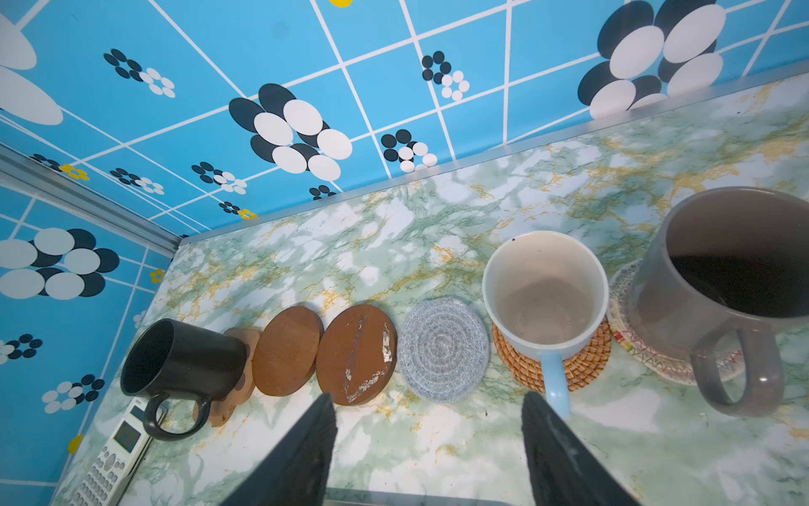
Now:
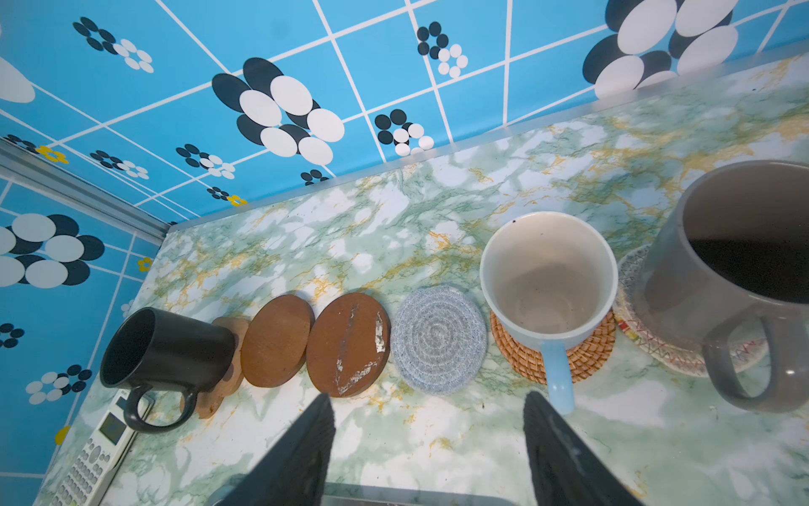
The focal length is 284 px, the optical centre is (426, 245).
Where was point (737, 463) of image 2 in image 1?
[726, 467]
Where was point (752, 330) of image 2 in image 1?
[733, 341]
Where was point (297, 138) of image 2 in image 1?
[307, 156]
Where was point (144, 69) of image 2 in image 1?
[166, 95]
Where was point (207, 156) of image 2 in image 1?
[221, 173]
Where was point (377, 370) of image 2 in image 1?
[384, 379]
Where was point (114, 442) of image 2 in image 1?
[128, 450]
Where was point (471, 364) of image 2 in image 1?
[474, 374]
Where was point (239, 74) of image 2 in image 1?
[255, 98]
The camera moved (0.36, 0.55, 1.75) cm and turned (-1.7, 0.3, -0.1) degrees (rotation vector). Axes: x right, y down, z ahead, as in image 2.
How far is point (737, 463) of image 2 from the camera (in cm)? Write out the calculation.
Match in image 1: (726, 467)
Lens distortion: small, but non-square pixels can throw off triangulation
Estimated depth ≈ 19.1 cm
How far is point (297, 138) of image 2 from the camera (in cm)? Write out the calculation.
Match in image 1: (307, 156)
Lens distortion: small
With the camera's turn undone = (307, 156) rotated by (1.7, -0.3, 0.1) degrees = (304, 146)
Shift in y = 146 - 138 = 8 px, too small to triangulate
Estimated depth ≈ 45.7 cm
